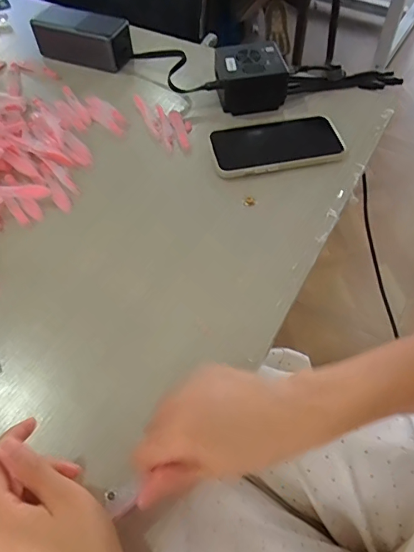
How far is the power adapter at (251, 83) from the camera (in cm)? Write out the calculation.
Opposite edges: (215, 76), (288, 76)
Real span parallel to the image plane ≈ 8.9 cm
Span in pixels = 288 − 215 = 73 px
Focal length ≈ 440 px
Distance from the camera = focal length × real span / span in pixels = 440 × 8.9 / 73 = 53.6 cm
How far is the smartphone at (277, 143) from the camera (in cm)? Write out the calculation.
Opposite edges: (212, 156), (341, 137)
Real span parallel to the image plane ≈ 14.8 cm
Span in pixels = √((341 − 212)² + (156 − 137)²) = 130 px
Distance from the camera = focal length × real span / span in pixels = 440 × 14.8 / 130 = 50.1 cm
